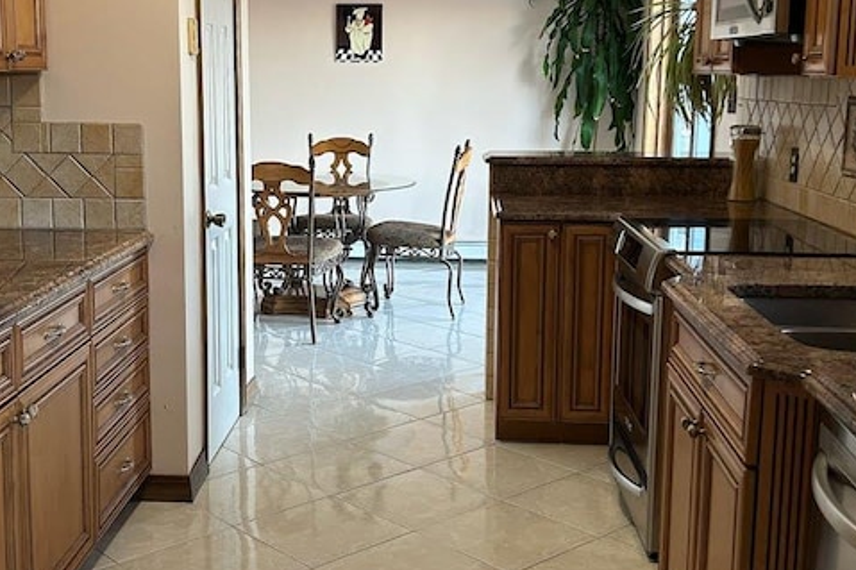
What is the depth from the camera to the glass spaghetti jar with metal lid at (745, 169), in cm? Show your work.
Edge pixels: (746, 124), (745, 204)
Physical size parallel to the image plane ≈ 30.5 cm
Size in pixels = √((746 - 745)² + (204 - 124)²) = 80 px
Focal length ≈ 1090 px
Depth = focal length · physical size / size in pixels = 1090 · 30.5 / 80 = 415.6 cm
